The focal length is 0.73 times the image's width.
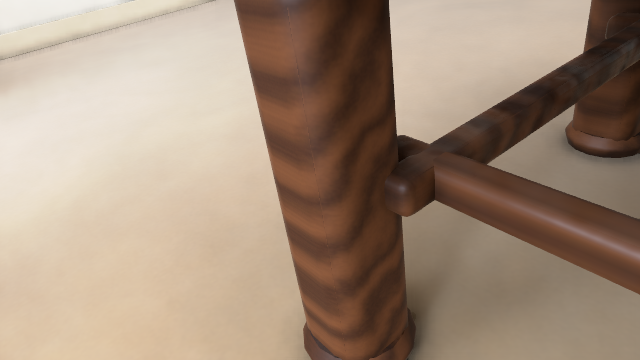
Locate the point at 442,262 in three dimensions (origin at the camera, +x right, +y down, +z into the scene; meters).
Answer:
(0.150, 0.101, 0.576)

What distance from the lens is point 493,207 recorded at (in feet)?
1.076

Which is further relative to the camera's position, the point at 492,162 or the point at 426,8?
the point at 426,8

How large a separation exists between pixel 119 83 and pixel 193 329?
3.475 ft

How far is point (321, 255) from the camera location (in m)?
0.378

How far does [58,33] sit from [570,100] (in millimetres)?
2078

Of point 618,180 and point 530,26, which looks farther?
point 530,26

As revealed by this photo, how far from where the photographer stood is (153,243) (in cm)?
69.2

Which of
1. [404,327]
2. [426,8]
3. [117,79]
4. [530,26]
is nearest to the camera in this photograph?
[404,327]

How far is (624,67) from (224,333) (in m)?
0.538

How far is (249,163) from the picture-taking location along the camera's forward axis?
85.9 centimetres

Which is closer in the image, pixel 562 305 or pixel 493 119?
pixel 493 119

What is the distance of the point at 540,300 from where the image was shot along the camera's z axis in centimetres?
50.7

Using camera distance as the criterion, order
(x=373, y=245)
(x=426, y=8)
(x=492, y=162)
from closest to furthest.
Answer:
(x=373, y=245) → (x=492, y=162) → (x=426, y=8)

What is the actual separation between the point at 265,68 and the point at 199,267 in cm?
39.2

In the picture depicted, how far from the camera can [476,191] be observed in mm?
336

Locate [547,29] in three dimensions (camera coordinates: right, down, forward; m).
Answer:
(0.608, -0.402, 1.257)

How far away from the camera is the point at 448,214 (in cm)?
65.3

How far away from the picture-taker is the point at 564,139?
0.776 metres

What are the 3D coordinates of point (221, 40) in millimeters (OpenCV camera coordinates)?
(-345, -488, 1647)

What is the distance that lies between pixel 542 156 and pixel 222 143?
0.584 m

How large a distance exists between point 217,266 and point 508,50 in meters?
0.917

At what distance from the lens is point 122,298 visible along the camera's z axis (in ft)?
1.974
